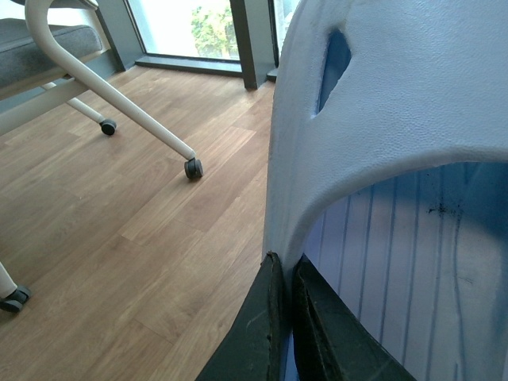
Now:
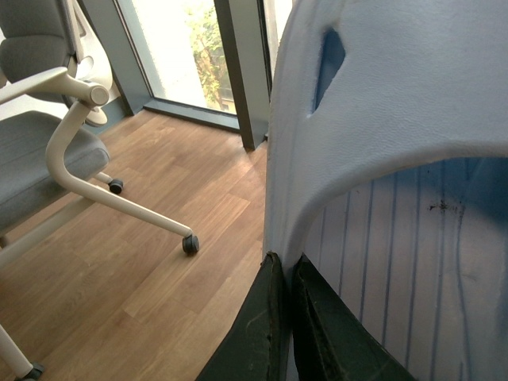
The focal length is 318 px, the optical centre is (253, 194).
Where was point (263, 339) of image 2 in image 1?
on the gripper
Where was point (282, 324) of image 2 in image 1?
on the gripper
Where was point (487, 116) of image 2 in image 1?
on the gripper
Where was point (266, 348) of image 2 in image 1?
on the gripper
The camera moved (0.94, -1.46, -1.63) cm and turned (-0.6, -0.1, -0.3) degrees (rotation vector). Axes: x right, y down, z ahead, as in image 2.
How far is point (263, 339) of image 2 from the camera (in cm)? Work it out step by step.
Same point in image 1: it moves with the camera, so can't triangulate
Depth: about 6.3 cm
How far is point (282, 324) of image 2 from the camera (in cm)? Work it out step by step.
Same point in image 1: it moves with the camera, so can't triangulate
Depth: about 7.3 cm
